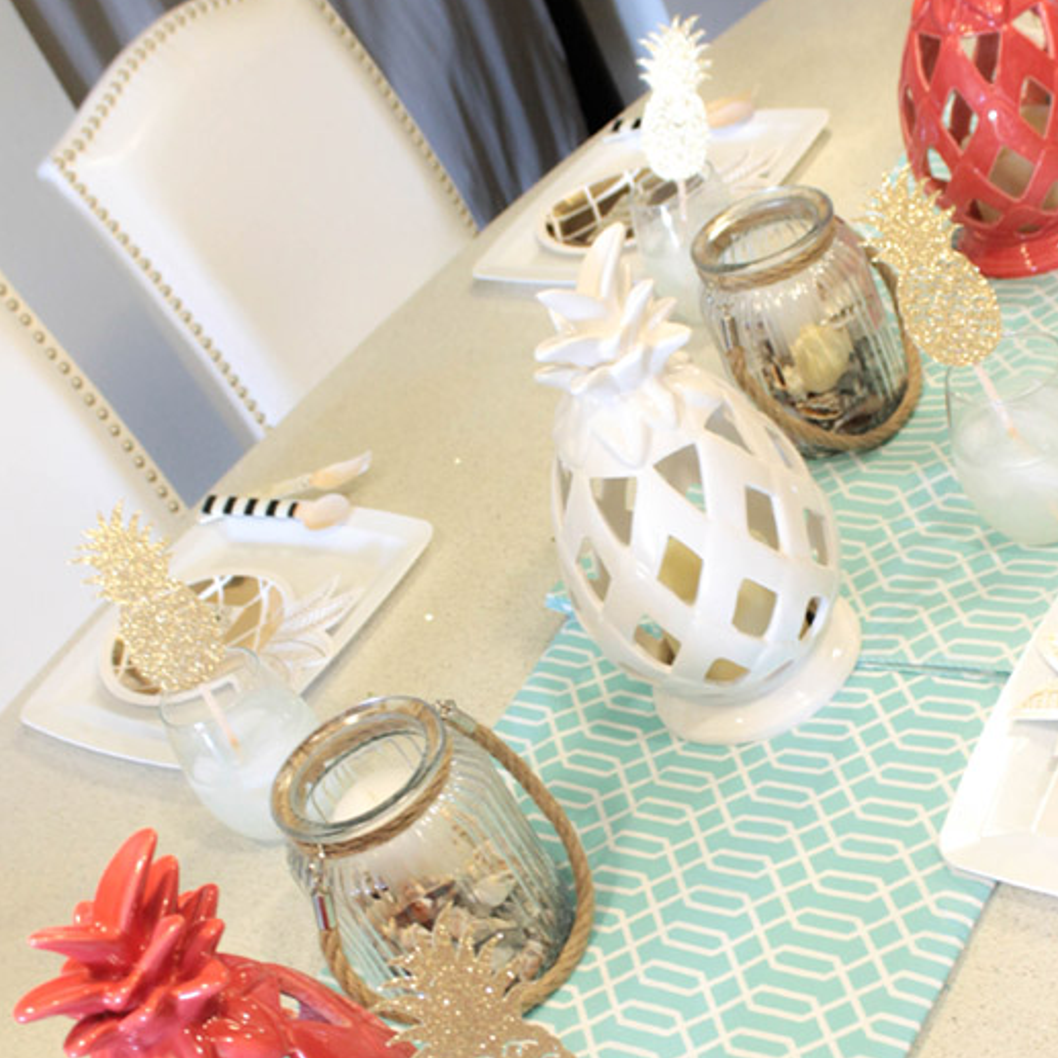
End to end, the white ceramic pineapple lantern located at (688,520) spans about 0.27m.
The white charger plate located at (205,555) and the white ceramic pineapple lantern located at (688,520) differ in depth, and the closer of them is the white ceramic pineapple lantern.
